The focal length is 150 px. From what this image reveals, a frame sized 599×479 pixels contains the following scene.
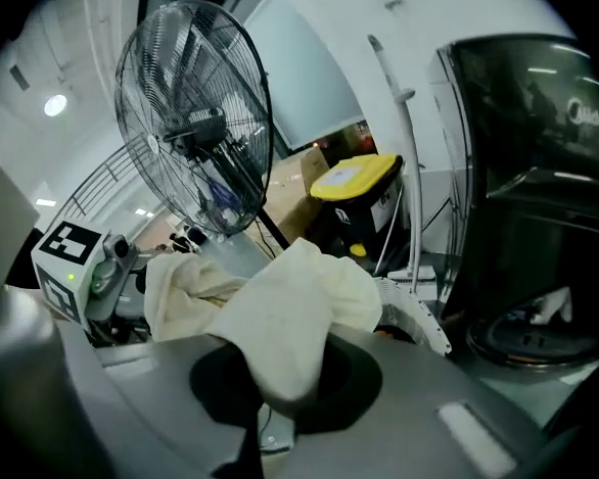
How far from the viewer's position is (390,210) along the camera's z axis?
2.402ft

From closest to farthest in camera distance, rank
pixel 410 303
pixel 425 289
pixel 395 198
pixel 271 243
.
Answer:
pixel 410 303 → pixel 425 289 → pixel 395 198 → pixel 271 243

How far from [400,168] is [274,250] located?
0.868m

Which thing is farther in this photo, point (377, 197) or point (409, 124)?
point (377, 197)

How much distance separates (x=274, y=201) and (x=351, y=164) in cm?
65.7

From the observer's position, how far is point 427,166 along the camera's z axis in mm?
594

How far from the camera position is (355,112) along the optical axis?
34.23 inches

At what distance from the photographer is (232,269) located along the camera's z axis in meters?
1.807

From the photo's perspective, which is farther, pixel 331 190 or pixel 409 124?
pixel 331 190

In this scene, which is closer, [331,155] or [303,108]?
[303,108]

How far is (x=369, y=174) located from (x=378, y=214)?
19.7 cm

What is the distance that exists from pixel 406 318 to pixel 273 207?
3.250 ft

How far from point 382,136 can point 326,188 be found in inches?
15.41

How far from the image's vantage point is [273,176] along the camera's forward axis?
115.1cm

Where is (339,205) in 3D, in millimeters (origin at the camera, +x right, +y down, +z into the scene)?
(194, -162, 722)

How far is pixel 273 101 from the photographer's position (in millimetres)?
1084

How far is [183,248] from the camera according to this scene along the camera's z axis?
3.203m

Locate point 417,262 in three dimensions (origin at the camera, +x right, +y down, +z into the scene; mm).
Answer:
(396, 78, 447)

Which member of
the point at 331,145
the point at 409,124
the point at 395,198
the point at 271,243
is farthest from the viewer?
the point at 331,145

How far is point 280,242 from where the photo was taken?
64.7 cm

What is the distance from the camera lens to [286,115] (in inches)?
45.18

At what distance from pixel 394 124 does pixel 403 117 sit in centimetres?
48.8

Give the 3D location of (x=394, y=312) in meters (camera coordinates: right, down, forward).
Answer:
(0.325, 0.246, 0.455)
